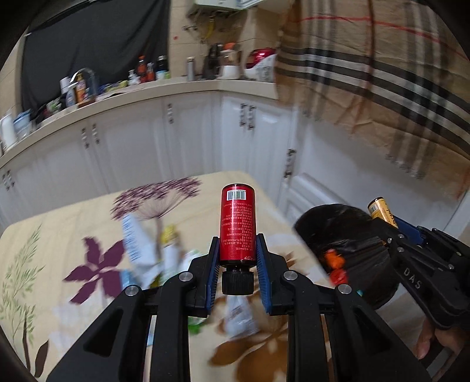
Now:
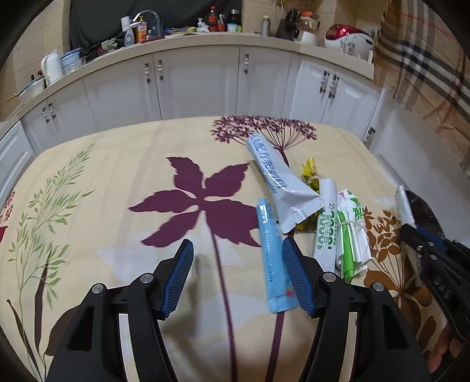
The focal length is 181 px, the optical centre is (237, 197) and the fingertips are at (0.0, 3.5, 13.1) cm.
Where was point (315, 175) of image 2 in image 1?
[167, 242]
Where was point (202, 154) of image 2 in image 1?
[103, 233]
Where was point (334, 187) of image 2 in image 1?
[175, 253]
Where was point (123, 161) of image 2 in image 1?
[58, 242]
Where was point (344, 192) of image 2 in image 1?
[190, 253]
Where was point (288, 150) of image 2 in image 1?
[163, 217]
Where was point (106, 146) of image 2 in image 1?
[48, 228]
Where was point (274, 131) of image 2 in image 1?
[158, 198]
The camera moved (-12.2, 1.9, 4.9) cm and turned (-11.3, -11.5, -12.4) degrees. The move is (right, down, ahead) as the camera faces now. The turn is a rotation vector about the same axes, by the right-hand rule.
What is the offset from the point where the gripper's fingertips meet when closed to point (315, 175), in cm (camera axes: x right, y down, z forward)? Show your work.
Match in image 1: (167, 242)
Lens distortion: too large to triangulate
Estimated depth ≈ 16.7 cm
Right of the camera ≈ 7.8 cm
Down from the camera ≈ -2.1 cm
Offset = (right, down, depth) - fingertips = (7.8, -2.1, 16.7) - (0.0, 3.5, 13.1) = (7.8, -5.6, 3.6) cm
Is that point where the fingertips would close? no
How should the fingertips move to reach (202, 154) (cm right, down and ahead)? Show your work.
Match in image 1: (103, 233)
Lens distortion: too large to triangulate
Estimated depth ≈ 21.0 cm
Right of the camera ≈ -4.2 cm
Down from the camera ≈ -5.2 cm
Offset = (right, down, depth) - fingertips = (-4.2, -5.2, 21.0) - (0.0, 3.5, 13.1) = (-4.2, -8.7, 7.9) cm
Is that point where the fingertips would close? no
